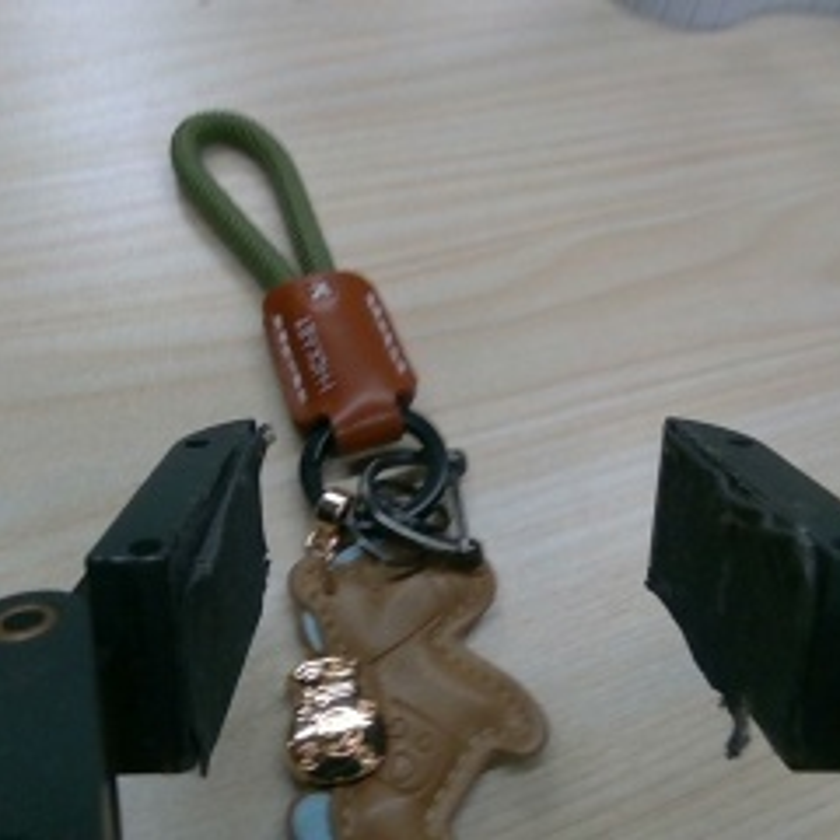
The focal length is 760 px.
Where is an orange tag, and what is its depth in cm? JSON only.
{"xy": [341, 358], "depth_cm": 14.6}
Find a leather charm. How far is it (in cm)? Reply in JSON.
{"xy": [390, 617], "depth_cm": 12.4}
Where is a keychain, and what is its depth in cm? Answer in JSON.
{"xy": [411, 712], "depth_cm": 11.7}
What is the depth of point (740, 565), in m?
0.080
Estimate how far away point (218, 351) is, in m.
0.157
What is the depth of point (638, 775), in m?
0.121
